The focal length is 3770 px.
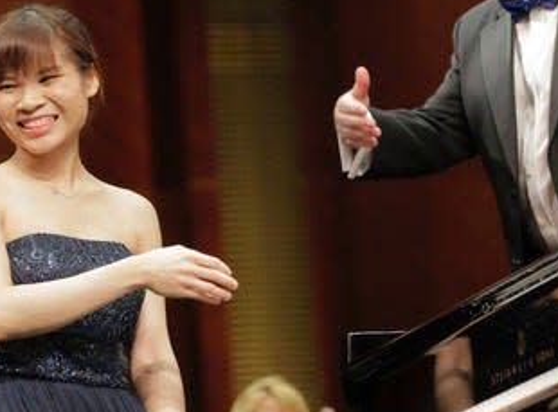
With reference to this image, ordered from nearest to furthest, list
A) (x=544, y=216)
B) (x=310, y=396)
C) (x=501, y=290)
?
(x=501, y=290)
(x=544, y=216)
(x=310, y=396)

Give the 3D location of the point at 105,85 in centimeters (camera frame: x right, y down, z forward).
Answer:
(-56, -39, 1214)

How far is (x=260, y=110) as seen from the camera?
487 inches

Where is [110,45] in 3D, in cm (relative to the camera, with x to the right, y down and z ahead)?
(-55, -52, 1223)

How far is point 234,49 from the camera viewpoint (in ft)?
40.6

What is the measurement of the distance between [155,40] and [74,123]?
6501 mm

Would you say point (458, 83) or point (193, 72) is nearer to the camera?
point (458, 83)

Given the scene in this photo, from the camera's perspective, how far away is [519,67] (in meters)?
7.41

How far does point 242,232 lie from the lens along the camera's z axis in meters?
12.3

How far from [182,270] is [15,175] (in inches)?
23.7

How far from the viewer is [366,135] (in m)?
6.93

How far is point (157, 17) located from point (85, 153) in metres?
0.62

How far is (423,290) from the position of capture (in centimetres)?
1242

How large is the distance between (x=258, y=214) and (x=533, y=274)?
22.8ft

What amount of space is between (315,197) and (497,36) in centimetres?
495

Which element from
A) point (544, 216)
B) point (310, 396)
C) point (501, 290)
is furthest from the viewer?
point (310, 396)

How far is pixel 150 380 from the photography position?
594 centimetres

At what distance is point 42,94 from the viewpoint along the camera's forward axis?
590 cm

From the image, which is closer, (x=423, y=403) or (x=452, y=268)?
(x=423, y=403)

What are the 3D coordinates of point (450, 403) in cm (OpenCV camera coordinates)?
(26, 30, 565)

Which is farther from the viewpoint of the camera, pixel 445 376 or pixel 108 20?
pixel 108 20

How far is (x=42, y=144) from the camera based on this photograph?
19.3ft

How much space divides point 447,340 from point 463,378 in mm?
154
